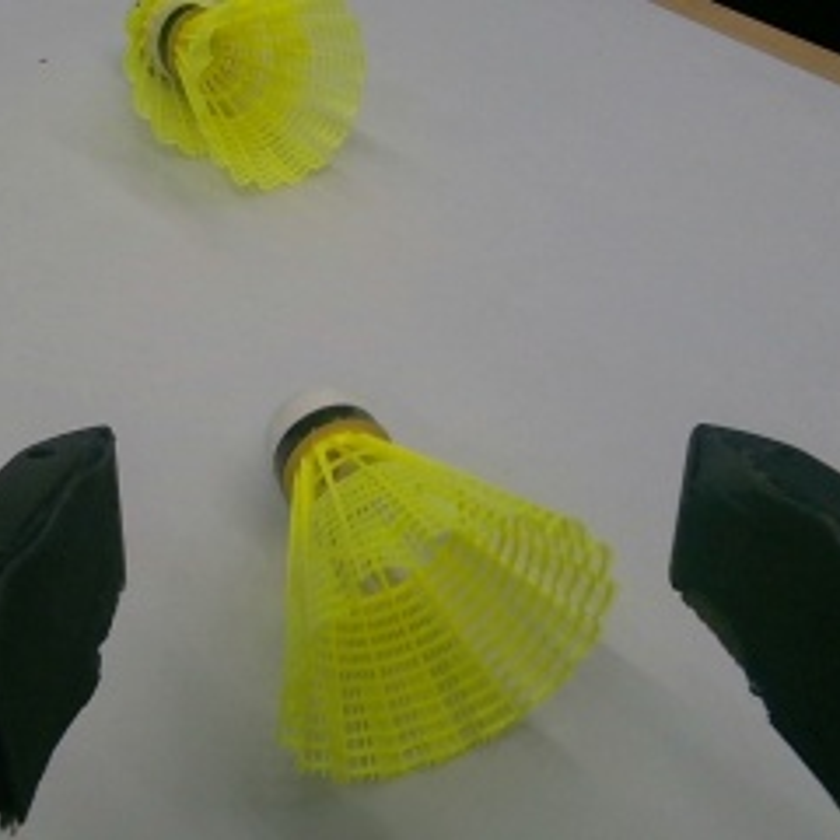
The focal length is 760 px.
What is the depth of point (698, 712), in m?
0.163
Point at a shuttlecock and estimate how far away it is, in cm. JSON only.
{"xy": [243, 64], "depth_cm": 26.4}
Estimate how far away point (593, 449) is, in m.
0.205
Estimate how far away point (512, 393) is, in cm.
21.5
